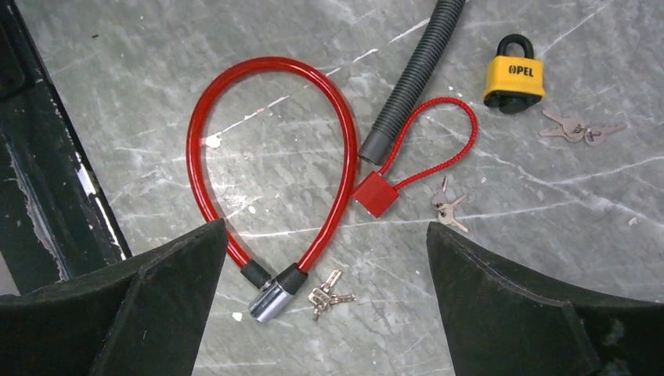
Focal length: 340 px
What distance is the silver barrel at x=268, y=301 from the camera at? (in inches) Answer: Approximately 12.3 in.
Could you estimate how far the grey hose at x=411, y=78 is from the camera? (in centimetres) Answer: It's about 31.0 cm away.
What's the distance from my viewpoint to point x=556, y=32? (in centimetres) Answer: 32.2 cm, roughly.
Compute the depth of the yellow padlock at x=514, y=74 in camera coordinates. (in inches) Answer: Maybe 11.7 in.
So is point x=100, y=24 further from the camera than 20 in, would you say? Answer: no
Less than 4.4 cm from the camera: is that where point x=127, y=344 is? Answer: no
